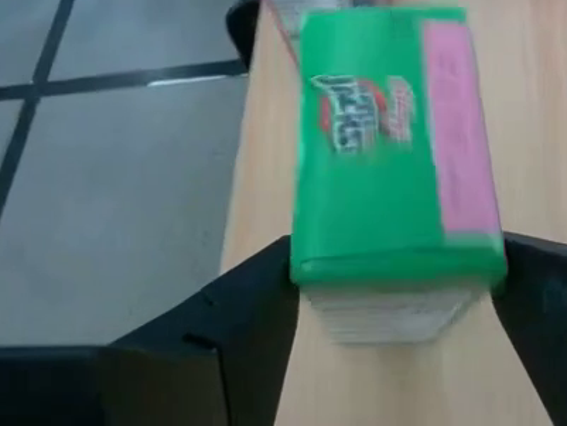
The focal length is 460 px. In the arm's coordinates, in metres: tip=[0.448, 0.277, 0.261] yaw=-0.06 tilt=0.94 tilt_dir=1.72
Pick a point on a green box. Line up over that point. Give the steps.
Green box: pixel (386, 142)
Spot straight below the gripper: (391, 257)
Gap right in the image ≈ 0.004 m
Gap up in the image ≈ 0.018 m
Image right, in the arm's axes = (cos(yaw), sin(yaw)) = (cos(-0.06), sin(-0.06)) = (0.998, -0.060)
Image up, in the arm's axes = (-sin(yaw), cos(yaw)) = (0.060, 0.998)
Move = gap right × image right + gap up × image up = 0.004 × (0.998, -0.060) + 0.018 × (0.060, 0.998) = (0.005, 0.018) m
New position = tip + move = (0.448, 0.277) + (0.005, 0.018) = (0.453, 0.295) m
Length of the move = √(0.005² + 0.018²) = 0.019 m
Lined up before moving (within 0.02 m)? 0.019 < 0.02, so yes
